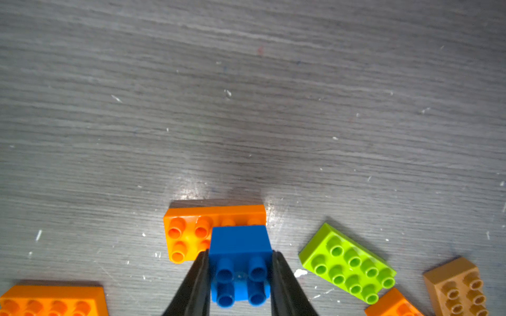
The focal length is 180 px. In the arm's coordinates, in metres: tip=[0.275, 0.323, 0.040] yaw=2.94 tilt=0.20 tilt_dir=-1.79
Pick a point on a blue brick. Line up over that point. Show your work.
Blue brick: pixel (238, 240)
Where the gripper would land: (247, 260)
Offset right in the image ≈ -0.004 m
Offset up in the image ≈ 0.010 m
Image right, in the arm's axes = (cos(yaw), sin(yaw)) = (cos(2.94), sin(2.94)) = (-0.980, 0.200)
Image up, in the arm's axes = (-sin(yaw), cos(yaw)) = (-0.200, -0.980)
Move = offset right * image right + offset up * image up = -0.004 * (-0.980, 0.200) + 0.010 * (-0.200, -0.980) = (0.002, -0.011) m
Goal = tip + move = (0.275, 0.323) + (0.002, -0.011) = (0.277, 0.312) m
Length of the move = sqrt(0.002^2 + (-0.011)^2) = 0.011 m
Lined up to begin with (within 0.02 m)? 0.011 < 0.02, so yes
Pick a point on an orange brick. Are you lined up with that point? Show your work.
Orange brick: pixel (186, 232)
Where the gripper would land: (247, 260)
Offset right in the image ≈ -0.037 m
Offset up in the image ≈ 0.004 m
Image right, in the arm's axes = (cos(yaw), sin(yaw)) = (cos(2.94), sin(2.94)) = (-0.980, 0.200)
Image up, in the arm's axes = (-sin(yaw), cos(yaw)) = (-0.200, -0.980)
Move = offset right * image right + offset up * image up = -0.037 * (-0.980, 0.200) + 0.004 * (-0.200, -0.980) = (0.035, -0.011) m
Goal = tip + move = (0.275, 0.323) + (0.035, -0.011) = (0.310, 0.312) m
Length of the move = sqrt(0.035^2 + (-0.011)^2) = 0.037 m
Lined up (within 0.02 m)? 0.037 >= 0.02, so no
